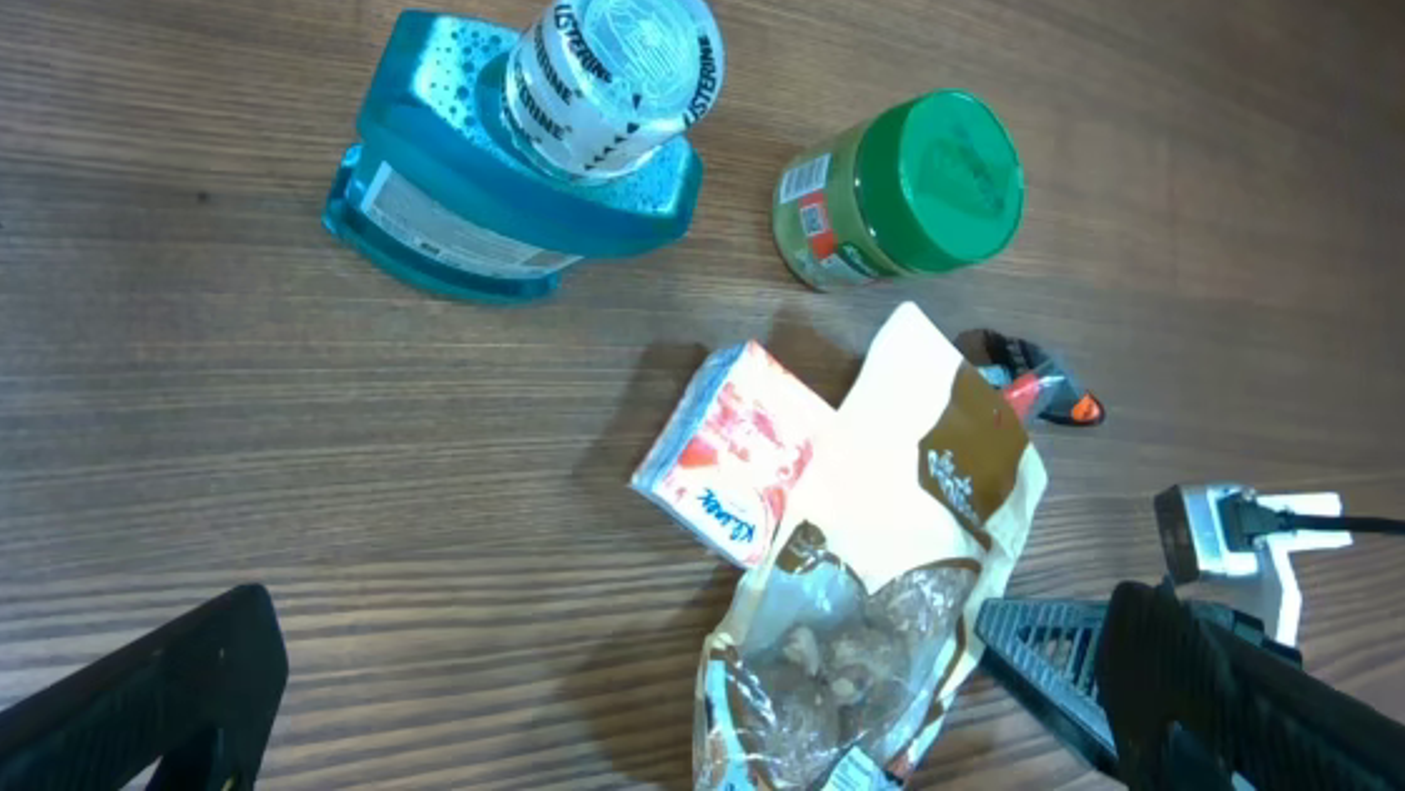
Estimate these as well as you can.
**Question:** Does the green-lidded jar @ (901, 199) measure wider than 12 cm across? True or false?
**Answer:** false

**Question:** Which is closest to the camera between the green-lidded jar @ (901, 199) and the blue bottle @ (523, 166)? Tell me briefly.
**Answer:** The blue bottle is in front.

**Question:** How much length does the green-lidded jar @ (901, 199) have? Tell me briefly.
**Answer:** Looks like 10.0 cm.

